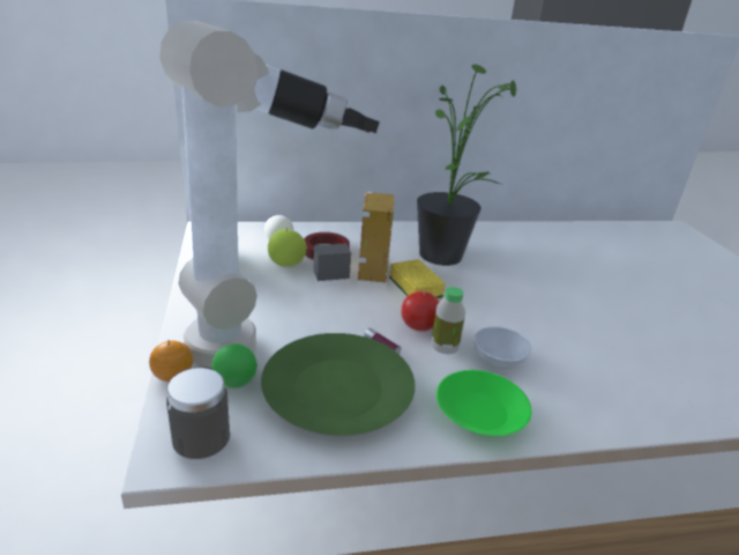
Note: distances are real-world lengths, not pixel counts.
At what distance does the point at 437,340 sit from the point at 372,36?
71.9cm

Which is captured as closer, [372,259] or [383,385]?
[383,385]

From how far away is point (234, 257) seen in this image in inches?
32.59

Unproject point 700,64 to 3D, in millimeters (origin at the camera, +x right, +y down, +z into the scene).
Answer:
(847, -545, 1409)

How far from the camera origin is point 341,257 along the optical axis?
3.686 feet

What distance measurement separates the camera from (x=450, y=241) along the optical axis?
119.5 centimetres

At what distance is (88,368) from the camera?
1776mm

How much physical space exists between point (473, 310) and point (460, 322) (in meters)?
0.168

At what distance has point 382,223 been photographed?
108.6cm

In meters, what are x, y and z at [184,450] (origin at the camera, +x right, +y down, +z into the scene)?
(-0.238, 0.221, 0.706)

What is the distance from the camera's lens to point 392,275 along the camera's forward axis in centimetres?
115.5

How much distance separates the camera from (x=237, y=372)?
0.804 meters

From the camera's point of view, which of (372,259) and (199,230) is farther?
(372,259)

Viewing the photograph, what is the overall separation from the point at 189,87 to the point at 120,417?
123.4cm

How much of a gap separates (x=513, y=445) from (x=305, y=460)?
0.294 metres

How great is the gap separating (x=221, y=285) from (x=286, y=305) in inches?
9.83

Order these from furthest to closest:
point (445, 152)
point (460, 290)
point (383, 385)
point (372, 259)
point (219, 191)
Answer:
1. point (445, 152)
2. point (372, 259)
3. point (460, 290)
4. point (383, 385)
5. point (219, 191)

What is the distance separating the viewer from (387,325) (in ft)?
3.338

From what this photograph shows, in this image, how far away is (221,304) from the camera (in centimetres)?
82.6

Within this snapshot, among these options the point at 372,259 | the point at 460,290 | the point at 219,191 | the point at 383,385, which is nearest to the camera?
the point at 219,191

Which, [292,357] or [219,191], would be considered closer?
[219,191]

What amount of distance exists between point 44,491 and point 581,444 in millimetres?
1290

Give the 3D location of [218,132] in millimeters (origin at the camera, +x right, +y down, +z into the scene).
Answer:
(-197, -190, 720)
